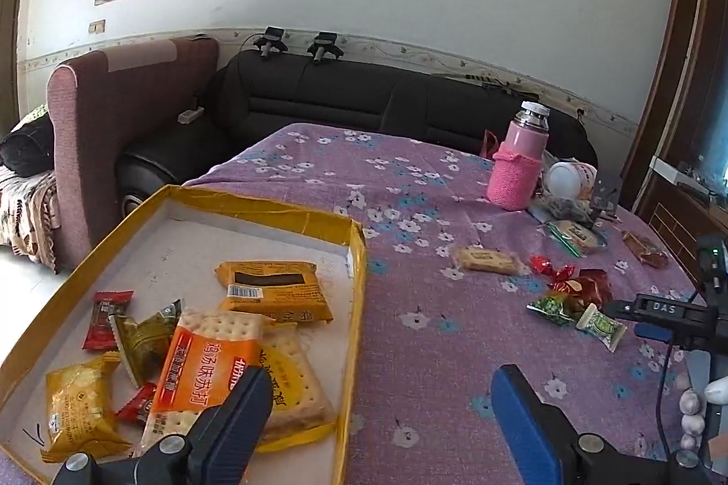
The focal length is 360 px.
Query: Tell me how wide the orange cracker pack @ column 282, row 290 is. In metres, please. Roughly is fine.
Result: 0.08 m.
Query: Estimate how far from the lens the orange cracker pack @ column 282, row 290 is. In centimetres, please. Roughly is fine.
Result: 29 cm.
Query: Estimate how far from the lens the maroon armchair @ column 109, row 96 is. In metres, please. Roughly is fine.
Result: 0.91 m.
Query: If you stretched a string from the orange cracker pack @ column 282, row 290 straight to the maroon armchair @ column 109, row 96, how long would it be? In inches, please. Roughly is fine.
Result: 50 in.
